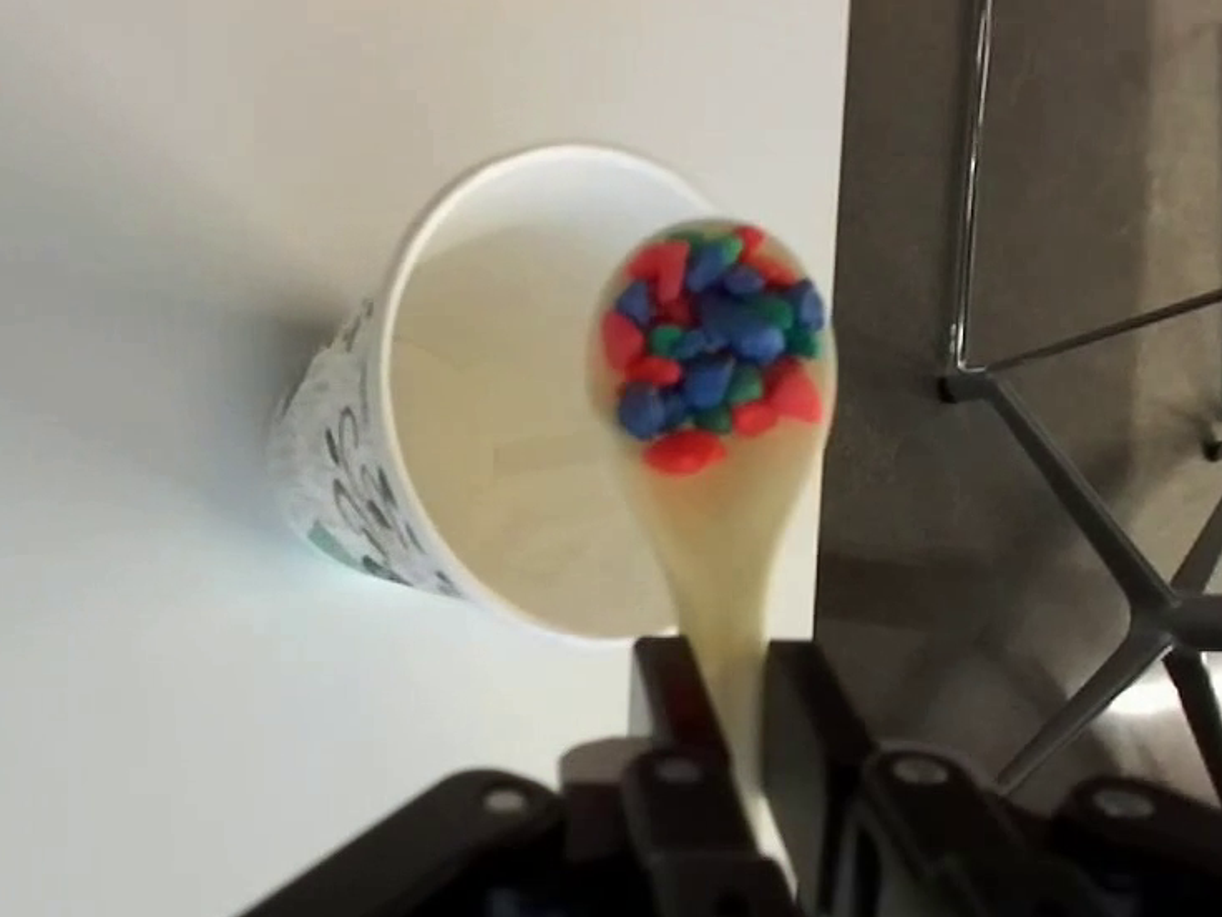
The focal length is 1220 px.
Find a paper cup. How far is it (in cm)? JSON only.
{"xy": [445, 475], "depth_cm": 31.9}
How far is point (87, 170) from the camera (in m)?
0.285
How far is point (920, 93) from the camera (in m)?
1.353
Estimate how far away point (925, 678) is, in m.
1.354
